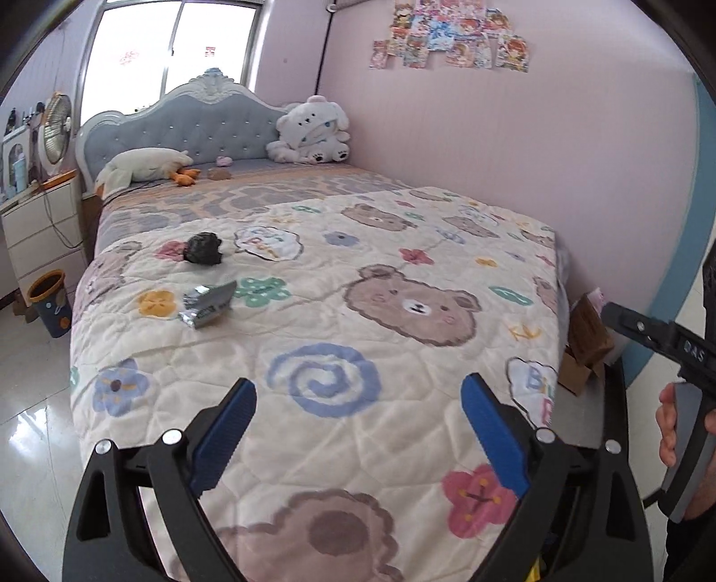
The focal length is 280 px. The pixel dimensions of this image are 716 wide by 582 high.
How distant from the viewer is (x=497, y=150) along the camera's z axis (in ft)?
4.307

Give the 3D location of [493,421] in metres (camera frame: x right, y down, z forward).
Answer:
(0.046, 0.040, 0.080)

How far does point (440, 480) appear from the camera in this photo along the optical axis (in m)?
0.206

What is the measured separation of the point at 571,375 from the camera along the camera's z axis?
1079 mm

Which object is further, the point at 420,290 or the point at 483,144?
the point at 483,144

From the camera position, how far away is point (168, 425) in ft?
0.614

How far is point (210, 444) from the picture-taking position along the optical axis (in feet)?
0.226

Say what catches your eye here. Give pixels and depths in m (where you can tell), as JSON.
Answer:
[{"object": "bear-pattern quilt", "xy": [403, 340], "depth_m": 0.362}, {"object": "silver-green wrapper", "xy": [208, 305], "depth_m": 0.299}, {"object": "pillow", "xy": [143, 164], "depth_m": 1.055}, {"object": "small bin", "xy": [49, 302]}, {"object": "crumpled black wad", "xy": [204, 249], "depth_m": 0.409}, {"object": "white nightstand", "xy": [40, 228]}]

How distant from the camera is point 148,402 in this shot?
197mm

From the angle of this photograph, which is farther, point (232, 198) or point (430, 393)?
point (232, 198)

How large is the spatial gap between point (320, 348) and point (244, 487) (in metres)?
0.188

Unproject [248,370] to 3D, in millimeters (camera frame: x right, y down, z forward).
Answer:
(-117, 69, 270)

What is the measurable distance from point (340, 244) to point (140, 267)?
1.383ft

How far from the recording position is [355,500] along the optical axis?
0.178 m

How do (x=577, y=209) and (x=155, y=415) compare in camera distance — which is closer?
(x=155, y=415)

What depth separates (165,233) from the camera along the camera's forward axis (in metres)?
0.501

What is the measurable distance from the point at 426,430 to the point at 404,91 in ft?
6.920

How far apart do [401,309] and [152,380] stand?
0.355 m
